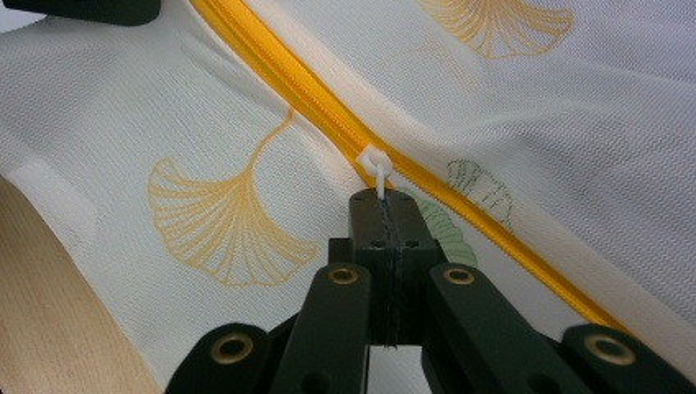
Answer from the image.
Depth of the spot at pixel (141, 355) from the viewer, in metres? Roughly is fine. Roughly 0.13 m from the viewpoint.
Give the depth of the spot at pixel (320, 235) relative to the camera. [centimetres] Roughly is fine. About 12 cm.
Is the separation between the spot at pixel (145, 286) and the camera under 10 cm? nope
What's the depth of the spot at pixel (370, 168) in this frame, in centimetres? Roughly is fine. Its depth is about 12 cm.
